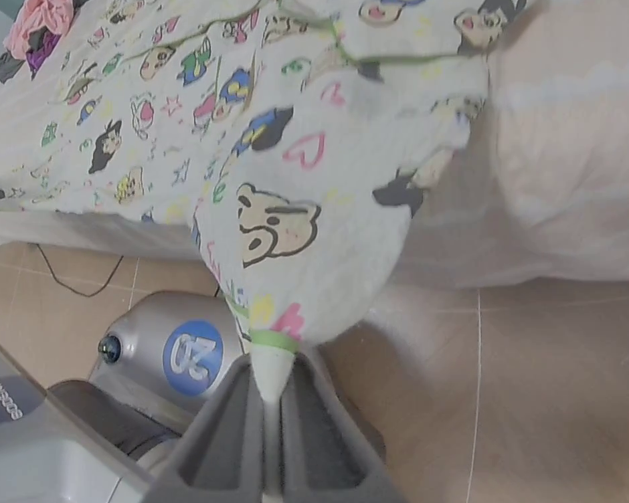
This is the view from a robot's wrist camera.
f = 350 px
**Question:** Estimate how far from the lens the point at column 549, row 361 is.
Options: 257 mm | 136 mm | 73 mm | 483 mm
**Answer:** 483 mm

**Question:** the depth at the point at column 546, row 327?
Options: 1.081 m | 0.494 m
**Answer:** 0.494 m

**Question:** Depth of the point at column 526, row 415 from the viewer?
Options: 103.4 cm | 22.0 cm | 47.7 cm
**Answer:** 47.7 cm

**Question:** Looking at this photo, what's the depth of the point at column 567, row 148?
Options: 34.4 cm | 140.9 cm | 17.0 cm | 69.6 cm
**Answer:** 17.0 cm

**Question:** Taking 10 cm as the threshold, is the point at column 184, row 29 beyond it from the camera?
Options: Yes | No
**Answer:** Yes

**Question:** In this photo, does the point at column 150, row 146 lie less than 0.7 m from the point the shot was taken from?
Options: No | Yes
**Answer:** Yes

